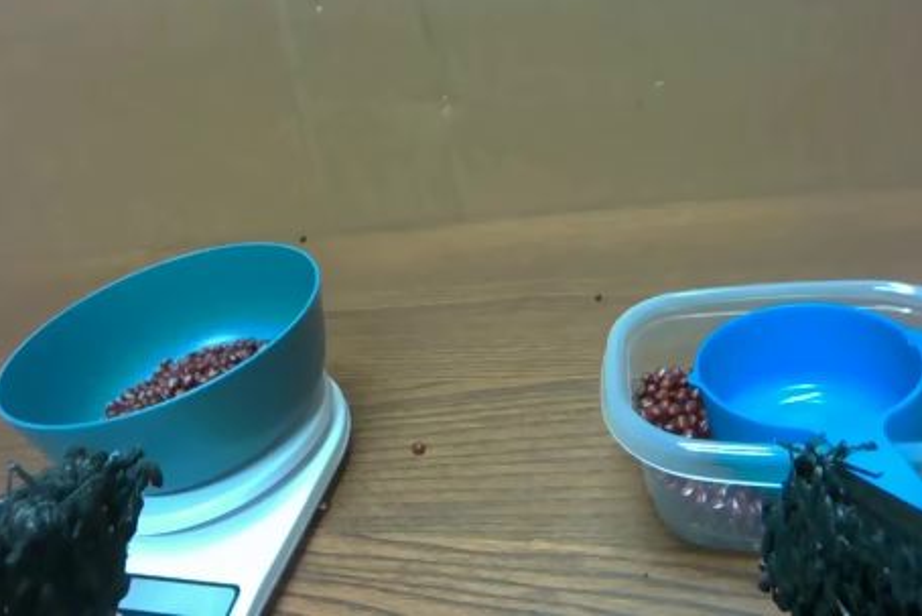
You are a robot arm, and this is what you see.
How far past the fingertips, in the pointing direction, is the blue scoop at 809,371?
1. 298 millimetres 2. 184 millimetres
2.
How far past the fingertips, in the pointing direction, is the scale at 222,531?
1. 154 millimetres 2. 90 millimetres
1.
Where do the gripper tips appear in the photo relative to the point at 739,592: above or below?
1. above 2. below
1.
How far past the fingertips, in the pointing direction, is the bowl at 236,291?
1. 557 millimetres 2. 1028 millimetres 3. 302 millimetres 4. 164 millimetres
3.
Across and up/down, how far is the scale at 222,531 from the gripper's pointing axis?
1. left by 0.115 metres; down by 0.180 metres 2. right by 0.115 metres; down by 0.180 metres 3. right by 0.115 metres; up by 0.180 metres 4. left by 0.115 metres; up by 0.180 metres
1.
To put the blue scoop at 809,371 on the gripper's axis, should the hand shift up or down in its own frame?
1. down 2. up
1.
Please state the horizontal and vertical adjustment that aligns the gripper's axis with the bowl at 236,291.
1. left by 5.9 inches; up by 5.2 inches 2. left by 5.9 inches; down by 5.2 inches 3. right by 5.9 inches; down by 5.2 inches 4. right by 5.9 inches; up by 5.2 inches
2.
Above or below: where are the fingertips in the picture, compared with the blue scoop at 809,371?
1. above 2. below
2.
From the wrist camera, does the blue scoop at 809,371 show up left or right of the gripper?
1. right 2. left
1.
